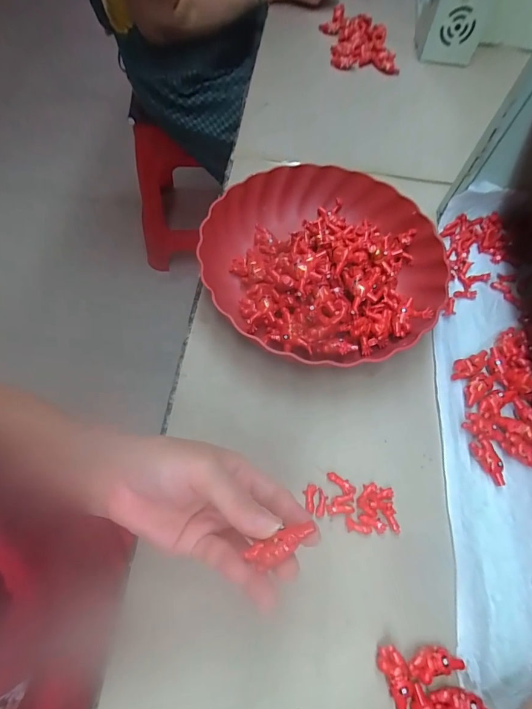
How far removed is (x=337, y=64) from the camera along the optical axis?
0.58 m

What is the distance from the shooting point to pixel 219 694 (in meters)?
0.26

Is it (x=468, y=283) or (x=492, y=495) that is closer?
(x=492, y=495)

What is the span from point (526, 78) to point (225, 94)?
23.60 inches

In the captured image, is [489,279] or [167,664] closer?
[167,664]

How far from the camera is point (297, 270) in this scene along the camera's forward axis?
33.3 centimetres

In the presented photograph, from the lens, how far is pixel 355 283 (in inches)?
13.51

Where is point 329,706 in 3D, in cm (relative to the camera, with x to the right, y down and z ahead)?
(4.3, 24.2, 25.1)

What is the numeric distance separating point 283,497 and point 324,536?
0.304 feet

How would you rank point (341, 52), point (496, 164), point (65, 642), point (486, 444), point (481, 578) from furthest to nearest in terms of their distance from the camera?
point (341, 52), point (496, 164), point (486, 444), point (481, 578), point (65, 642)

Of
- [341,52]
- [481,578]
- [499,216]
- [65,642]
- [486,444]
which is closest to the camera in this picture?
[65,642]

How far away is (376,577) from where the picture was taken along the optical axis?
28.9 centimetres

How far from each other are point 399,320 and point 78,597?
1.141ft

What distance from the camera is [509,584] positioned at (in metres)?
0.28

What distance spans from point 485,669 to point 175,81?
953 millimetres

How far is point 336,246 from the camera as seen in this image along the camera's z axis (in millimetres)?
353

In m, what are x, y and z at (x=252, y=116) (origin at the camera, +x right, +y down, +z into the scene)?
(-0.021, -0.370, 0.577)

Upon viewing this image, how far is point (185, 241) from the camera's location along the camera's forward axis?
3.780 feet

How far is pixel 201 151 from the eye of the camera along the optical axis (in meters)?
0.86

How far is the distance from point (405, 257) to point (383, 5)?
646 mm

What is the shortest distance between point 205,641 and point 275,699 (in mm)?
60

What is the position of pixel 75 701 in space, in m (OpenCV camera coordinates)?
(-0.127, 0.231, 0.242)

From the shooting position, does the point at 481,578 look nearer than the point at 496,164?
Yes
